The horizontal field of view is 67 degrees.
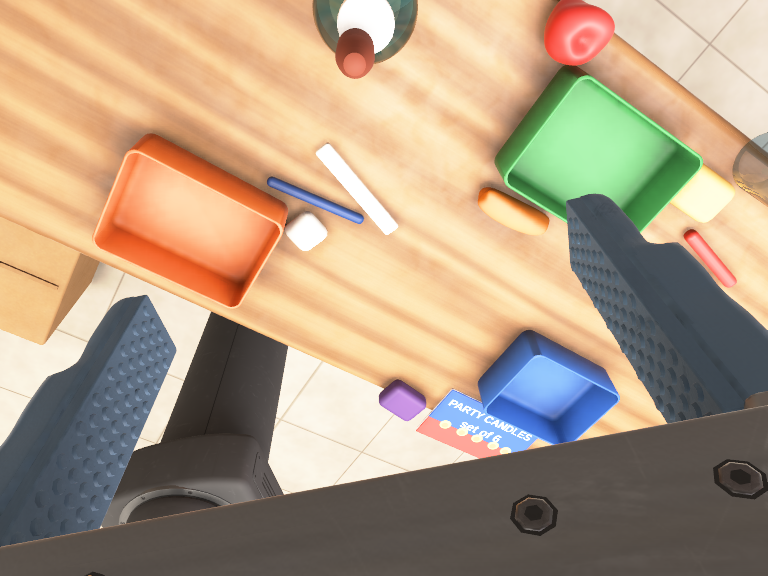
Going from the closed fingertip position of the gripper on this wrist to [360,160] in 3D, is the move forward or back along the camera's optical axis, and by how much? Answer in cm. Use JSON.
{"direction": "forward", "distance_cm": 44.2}

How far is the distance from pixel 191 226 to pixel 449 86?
12.14 inches

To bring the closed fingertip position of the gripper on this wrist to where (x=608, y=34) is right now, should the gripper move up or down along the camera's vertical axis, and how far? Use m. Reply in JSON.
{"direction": "up", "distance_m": 0.214}

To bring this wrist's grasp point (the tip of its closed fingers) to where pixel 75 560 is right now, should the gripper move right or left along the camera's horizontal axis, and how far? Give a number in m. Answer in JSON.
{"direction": "left", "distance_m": 0.030}

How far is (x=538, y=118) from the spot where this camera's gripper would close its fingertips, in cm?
44.3

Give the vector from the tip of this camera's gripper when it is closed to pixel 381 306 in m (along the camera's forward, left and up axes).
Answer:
(0.540, -0.004, -0.025)

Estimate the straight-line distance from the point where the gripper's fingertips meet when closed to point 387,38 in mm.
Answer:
304

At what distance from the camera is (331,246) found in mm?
649

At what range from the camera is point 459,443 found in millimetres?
816

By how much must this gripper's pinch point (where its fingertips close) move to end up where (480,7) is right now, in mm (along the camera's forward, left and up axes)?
(369, -94, 252)

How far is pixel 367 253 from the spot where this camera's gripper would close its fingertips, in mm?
502

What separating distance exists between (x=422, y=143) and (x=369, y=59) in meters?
0.23

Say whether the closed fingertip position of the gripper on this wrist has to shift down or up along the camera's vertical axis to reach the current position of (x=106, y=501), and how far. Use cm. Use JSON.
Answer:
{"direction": "down", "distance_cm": 4.6}

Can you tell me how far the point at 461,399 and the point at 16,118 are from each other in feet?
1.96

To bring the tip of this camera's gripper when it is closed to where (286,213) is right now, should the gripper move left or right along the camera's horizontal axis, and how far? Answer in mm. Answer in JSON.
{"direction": "left", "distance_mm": 95}

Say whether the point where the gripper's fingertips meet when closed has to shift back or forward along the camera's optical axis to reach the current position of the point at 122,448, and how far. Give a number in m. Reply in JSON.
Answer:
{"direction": "back", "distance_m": 0.026}

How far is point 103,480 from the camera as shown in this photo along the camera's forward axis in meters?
0.12

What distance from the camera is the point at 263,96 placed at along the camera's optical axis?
1.833 ft

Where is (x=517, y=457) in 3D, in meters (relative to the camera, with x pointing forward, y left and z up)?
(0.066, -0.015, -0.019)

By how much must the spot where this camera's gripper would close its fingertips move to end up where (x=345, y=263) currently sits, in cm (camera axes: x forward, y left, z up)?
(50.6, 3.7, 2.6)
